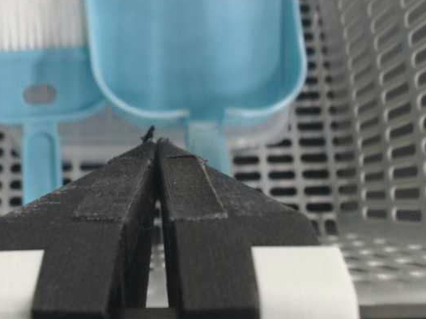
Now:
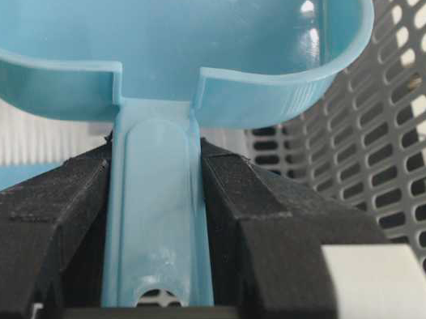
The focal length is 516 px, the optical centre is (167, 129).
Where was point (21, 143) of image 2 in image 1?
[52, 27]
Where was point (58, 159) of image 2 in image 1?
[90, 42]
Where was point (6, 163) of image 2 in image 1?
[38, 46]
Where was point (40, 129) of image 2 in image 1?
[71, 12]
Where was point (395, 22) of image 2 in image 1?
out of view
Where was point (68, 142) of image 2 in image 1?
[99, 25]
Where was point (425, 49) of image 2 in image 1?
out of view
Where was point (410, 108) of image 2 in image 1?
out of view
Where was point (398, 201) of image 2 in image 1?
out of view
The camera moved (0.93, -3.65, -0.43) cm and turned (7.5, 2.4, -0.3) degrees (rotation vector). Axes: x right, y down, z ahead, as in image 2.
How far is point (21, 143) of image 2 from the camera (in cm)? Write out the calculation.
In image 1: (52, 27)
Lens distortion: small
Corrected for the turn = (52, 27) rotated by (-7.5, -2.4, 0.3) degrees = (32, 94)
Shift in y = 94 − 143 = -49 px
Pixels from centre = 94 − 129 = -35 px
Depth = (focal length × move down − pixels from centre × move ahead) ÷ shift = (516 × (-3.65) − (-35) × (-0.43)) ÷ (-49) = (-1883.4 − 15.05) ÷ (-49) = -1898.45 ÷ (-49) = 38.7 cm
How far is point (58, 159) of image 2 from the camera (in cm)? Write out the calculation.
In image 1: (90, 42)
Lens distortion: small
Corrected for the turn = (90, 42) rotated by (-7.5, -2.4, 0.3) degrees = (69, 110)
Shift in y = 110 − 159 = -49 px
Pixels from centre = 110 − 129 = -19 px
Depth = (focal length × move down − pixels from centre × move ahead) ÷ shift = (516 × (-3.65) − (-19) × (-0.43)) ÷ (-49) = (-1883.4 − 8.17) ÷ (-49) = -1891.57 ÷ (-49) = 38.6 cm
